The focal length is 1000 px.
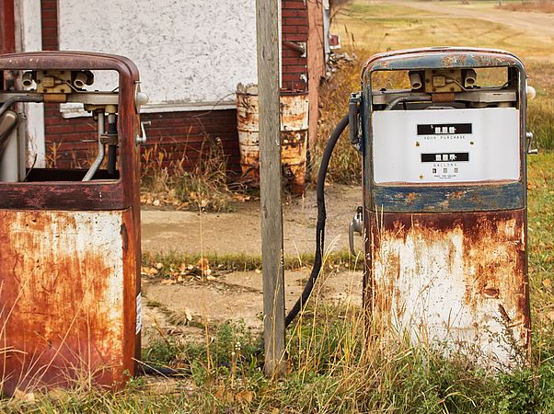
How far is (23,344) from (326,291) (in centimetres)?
243

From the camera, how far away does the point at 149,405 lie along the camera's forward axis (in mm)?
4442

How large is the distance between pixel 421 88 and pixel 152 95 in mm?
5793

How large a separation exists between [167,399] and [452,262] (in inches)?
56.9

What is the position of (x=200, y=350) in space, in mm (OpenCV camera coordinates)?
(-405, 758, 5275)

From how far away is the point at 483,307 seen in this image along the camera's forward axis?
465 cm

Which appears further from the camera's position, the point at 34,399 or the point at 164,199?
the point at 164,199

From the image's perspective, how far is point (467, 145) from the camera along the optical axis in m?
4.63

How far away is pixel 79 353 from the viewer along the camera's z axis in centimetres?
471

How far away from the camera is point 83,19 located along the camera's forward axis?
32.1 ft

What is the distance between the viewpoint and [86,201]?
4634 millimetres

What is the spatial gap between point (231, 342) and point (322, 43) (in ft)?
43.2

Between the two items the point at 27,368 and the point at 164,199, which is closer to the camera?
the point at 27,368

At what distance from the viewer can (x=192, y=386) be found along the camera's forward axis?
15.8 feet

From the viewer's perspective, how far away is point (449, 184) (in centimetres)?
460

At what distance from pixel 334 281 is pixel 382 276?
2394 millimetres

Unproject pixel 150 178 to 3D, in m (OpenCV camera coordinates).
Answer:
(-1.28, -0.29, 10.08)

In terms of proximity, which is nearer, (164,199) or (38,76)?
(38,76)

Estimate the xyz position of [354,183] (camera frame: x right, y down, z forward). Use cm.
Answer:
(86, -26, 1111)

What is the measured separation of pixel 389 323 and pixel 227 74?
20.5ft

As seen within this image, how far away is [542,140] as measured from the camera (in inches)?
478
